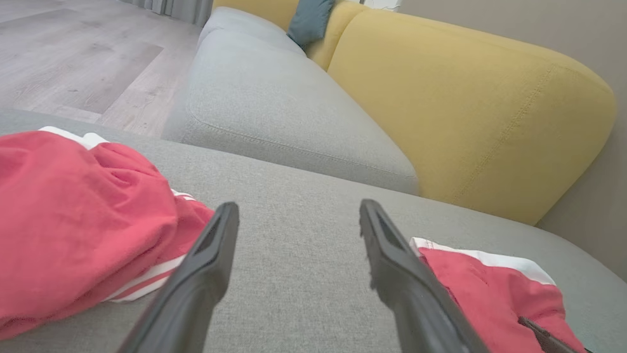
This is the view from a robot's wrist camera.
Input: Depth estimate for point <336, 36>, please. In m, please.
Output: 1.61m.
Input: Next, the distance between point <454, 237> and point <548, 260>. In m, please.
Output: 0.19m.
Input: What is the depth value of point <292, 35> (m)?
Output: 1.90m.
